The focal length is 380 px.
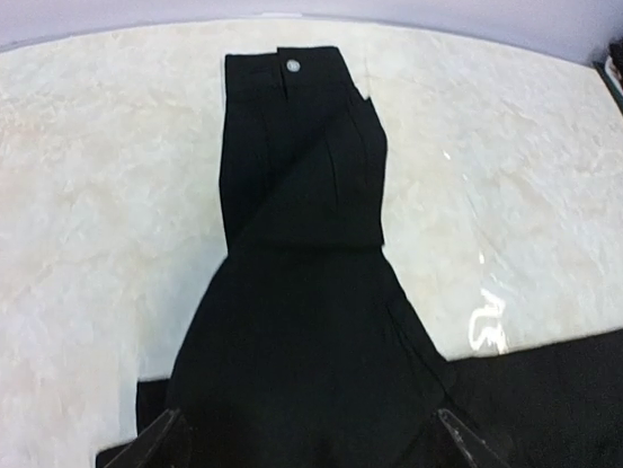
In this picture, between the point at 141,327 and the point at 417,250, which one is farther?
the point at 417,250

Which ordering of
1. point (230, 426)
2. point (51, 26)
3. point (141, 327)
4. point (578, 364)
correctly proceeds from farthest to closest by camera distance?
point (51, 26) > point (578, 364) > point (141, 327) > point (230, 426)

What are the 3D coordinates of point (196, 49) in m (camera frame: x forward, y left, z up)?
(0.322, 0.108, 0.174)

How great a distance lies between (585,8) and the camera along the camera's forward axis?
358mm

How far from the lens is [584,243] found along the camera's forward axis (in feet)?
0.994

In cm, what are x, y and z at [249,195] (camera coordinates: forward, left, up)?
(26.8, 4.4, 2.7)

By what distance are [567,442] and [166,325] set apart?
1.011 feet

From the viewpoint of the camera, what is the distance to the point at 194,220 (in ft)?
0.842

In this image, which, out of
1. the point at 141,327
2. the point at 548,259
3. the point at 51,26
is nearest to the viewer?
the point at 141,327

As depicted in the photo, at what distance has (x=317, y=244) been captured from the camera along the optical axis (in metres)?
0.252

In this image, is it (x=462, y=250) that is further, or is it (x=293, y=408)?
(x=462, y=250)

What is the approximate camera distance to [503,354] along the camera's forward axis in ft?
0.808

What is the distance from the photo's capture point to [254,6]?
0.356 meters

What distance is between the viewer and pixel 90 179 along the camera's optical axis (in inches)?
10.09

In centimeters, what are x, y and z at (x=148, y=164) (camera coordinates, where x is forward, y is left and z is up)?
(26.8, 12.3, 5.3)

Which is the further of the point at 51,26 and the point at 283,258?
the point at 51,26

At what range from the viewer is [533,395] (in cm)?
23.4

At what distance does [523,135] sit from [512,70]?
0.345ft

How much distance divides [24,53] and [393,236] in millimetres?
415

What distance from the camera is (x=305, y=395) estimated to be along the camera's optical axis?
0.707ft

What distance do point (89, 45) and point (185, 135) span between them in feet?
0.559

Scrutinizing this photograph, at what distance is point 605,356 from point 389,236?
9.02 inches

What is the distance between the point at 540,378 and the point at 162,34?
0.451m
